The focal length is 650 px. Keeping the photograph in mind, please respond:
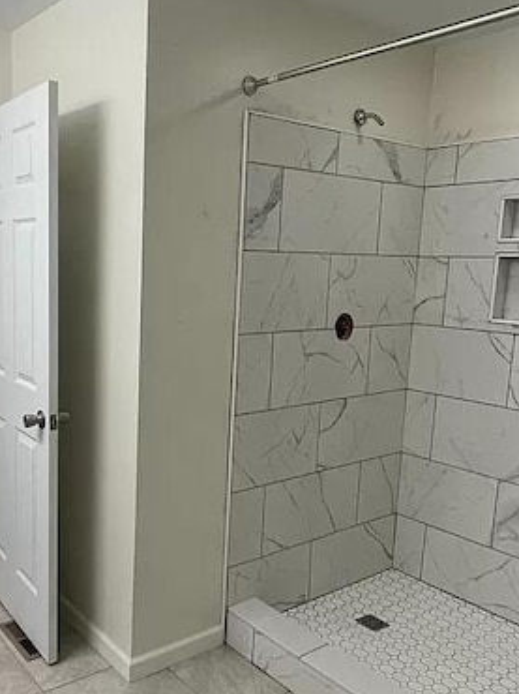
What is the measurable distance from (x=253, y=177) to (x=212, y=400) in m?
0.79

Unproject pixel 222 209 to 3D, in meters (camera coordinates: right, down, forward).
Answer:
(-0.15, -0.47, 2.27)

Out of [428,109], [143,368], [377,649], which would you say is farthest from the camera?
[428,109]

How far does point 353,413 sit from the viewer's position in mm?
2890

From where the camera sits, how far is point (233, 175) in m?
2.29

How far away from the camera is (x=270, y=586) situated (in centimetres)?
263

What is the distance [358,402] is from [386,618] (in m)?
0.88

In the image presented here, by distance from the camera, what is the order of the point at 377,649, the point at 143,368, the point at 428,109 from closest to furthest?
the point at 143,368 → the point at 377,649 → the point at 428,109

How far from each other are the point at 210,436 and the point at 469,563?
1.34 meters

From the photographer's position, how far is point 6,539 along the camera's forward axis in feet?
8.11

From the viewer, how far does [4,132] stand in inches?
89.0

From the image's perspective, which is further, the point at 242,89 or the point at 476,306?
the point at 476,306

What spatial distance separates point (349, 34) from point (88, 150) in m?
1.11

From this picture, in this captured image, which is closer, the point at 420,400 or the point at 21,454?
the point at 21,454

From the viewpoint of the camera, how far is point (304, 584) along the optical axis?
2.77 metres

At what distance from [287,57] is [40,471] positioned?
5.60 feet

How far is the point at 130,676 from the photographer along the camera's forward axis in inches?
86.2

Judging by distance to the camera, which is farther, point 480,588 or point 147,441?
point 480,588

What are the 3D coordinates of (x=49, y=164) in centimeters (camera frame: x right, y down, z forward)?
(-68, -58, 203)

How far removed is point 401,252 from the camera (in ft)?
9.81

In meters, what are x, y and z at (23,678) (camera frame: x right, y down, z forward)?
(-0.83, 1.17, 2.14)

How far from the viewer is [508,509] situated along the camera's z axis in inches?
112

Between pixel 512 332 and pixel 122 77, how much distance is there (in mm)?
1794
